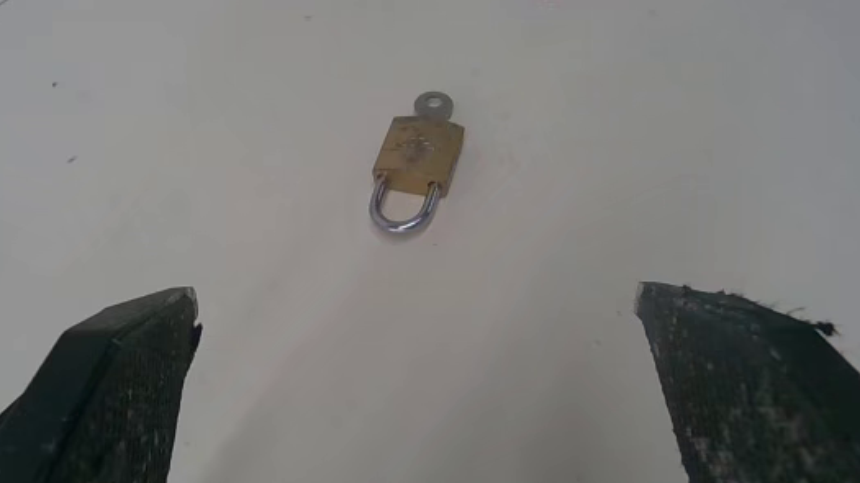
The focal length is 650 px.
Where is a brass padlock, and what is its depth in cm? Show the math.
Location: (420, 154)
Endpoints: (381, 150), (452, 174)
Apparent size = √((452 - 381)² + (174 - 150)²) = 75 px
Actual size ≈ 2.4 cm
Depth = focal length · actual size / apparent size = 650 · 2.4 / 75 = 20.8 cm
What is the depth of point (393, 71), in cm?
23.2
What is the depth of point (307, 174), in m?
0.22
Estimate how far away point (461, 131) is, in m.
0.20
